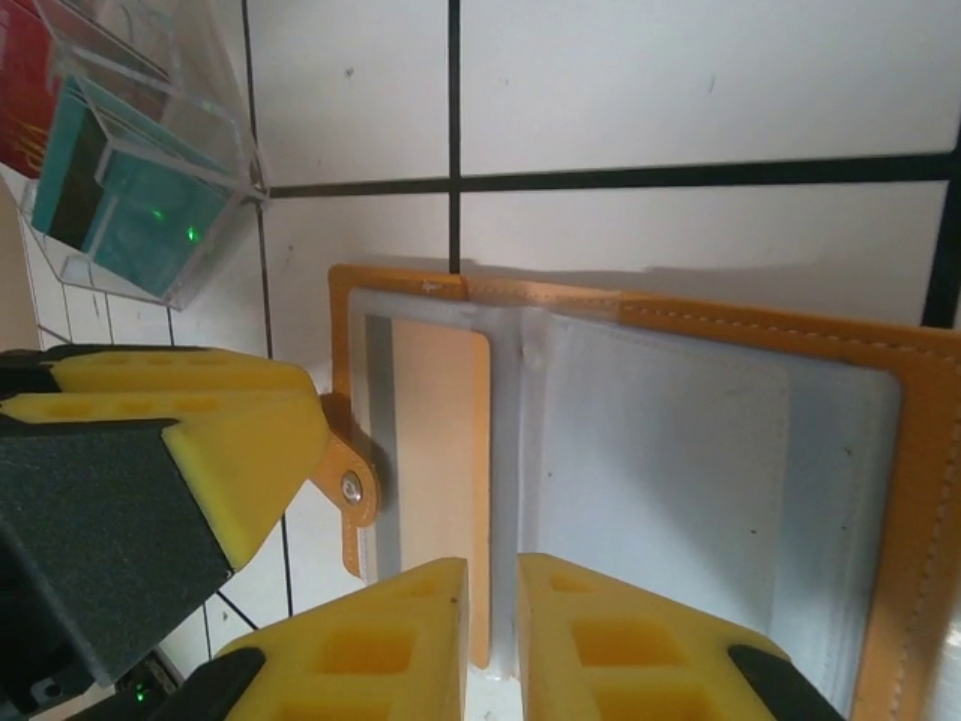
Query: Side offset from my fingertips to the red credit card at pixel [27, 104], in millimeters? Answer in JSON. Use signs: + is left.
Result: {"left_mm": 162}
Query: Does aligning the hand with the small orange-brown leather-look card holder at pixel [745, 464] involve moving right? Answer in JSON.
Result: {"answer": true}
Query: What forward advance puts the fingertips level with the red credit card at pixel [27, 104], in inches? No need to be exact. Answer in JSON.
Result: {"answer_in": 6}
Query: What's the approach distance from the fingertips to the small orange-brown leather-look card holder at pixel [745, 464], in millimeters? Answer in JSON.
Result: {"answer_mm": 12}
